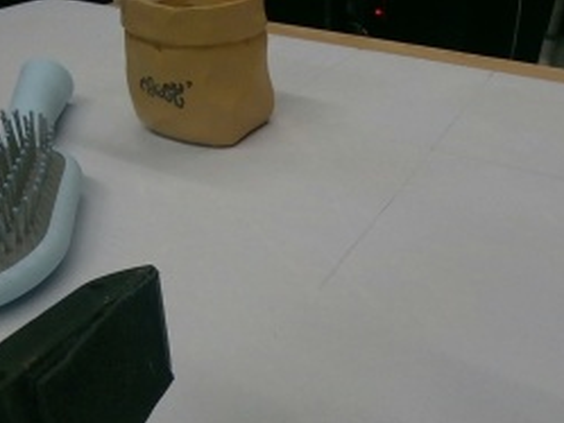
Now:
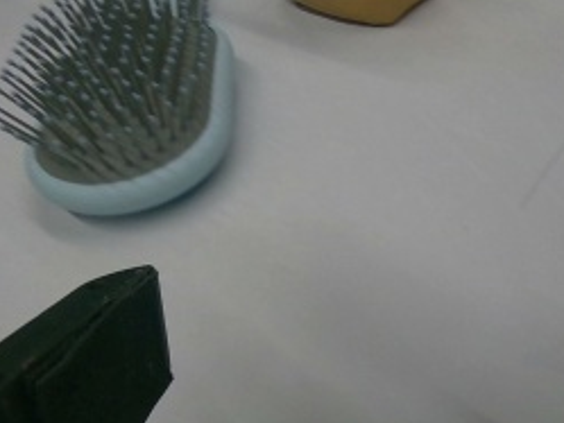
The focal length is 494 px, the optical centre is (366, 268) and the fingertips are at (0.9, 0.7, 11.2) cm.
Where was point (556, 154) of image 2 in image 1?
[355, 244]
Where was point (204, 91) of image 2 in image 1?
[46, 208]
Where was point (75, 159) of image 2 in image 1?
out of view
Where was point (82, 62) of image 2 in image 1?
out of view
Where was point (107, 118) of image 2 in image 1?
out of view
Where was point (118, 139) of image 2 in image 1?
out of view
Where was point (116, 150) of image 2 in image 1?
out of view
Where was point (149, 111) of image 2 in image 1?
out of view
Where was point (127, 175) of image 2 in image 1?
out of view
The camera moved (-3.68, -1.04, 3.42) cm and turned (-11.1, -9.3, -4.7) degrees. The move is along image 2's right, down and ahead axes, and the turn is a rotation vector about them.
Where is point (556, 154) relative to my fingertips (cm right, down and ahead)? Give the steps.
Same point in image 1: (355, 244)
Lens distortion: small
With the camera's turn undone = (355, 244) rotated by (11.1, 9.3, 4.7) degrees = (443, 148)
Parallax in x = 443 - 556 = -113 px
Pixels from centre = 443 - 366 = 77 px
Depth = (focal length × move right - pixels from centre × move ahead) / parallax = (494 × (-3.68) - 77 × 3.42) / (-113) = (-1817.92 - 263.34) / (-113) = -2081.26 / (-113) = 18.4 cm
Right of the camera = (x - centre x) × depth / focal length = (556 - 366) × 18.4 / 494 = 7.1 cm
Down from the camera = (y - centre y) × depth / focal length = (154 - 268) × 18.4 / 494 = -4.2 cm
From the fingertips = (right, down, depth) - fingertips = (7.1, -4.2, 18.4) - (0.9, 0.7, 11.2) = (6.2, -4.9, 7.2) cm
Is that point where the fingertips would close? no
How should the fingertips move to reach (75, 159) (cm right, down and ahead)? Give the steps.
Same point in image 1: out of view, so can't triangulate
Depth by eye ≈ 15.6 cm
Right of the camera = (x - centre x) × depth / focal length = (75 - 366) × 15.6 / 494 = -9.2 cm
Down from the camera = (y - centre y) × depth / focal length = (159 - 268) × 15.6 / 494 = -3.4 cm
From the fingertips = (right, down, depth) - fingertips = (-9.2, -3.4, 15.6) - (0.9, 0.7, 11.2) = (-10.1, -4.1, 4.4) cm
Is that point where the fingertips would close? no
